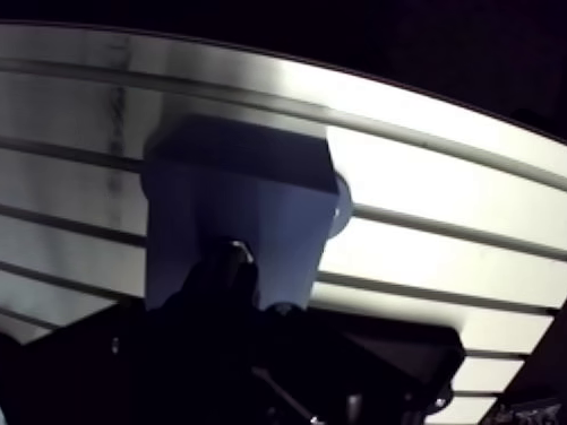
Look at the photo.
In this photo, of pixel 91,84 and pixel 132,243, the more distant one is pixel 132,243.
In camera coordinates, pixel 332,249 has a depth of 25.9 centimetres.
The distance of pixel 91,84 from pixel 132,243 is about 10.3 centimetres.
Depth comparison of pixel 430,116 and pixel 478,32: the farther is pixel 478,32.
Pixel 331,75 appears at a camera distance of 21.2 centimetres.
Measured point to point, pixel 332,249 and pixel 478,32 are 105.3 centimetres apart.
